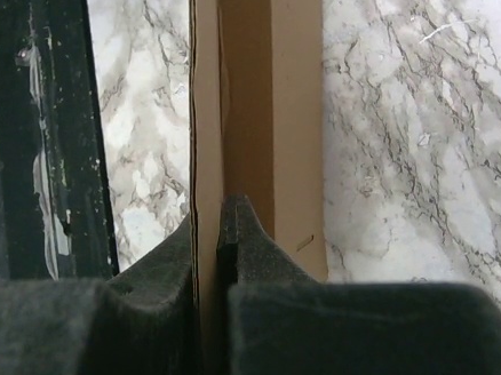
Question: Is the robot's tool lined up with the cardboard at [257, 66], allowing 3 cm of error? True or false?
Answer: True

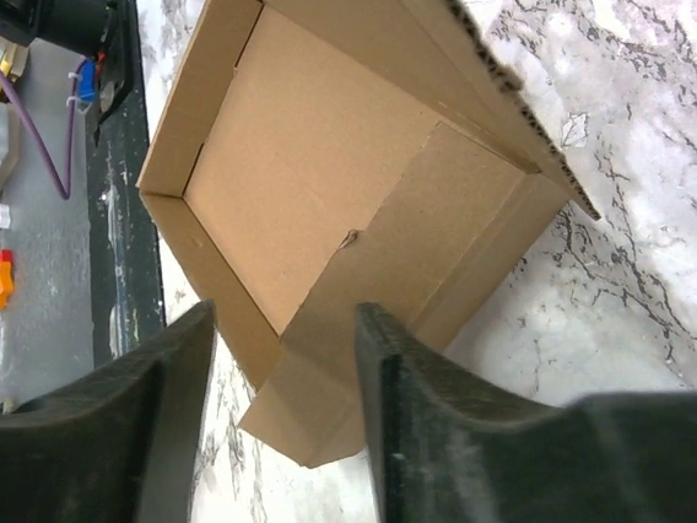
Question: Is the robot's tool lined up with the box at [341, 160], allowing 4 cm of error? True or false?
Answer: True

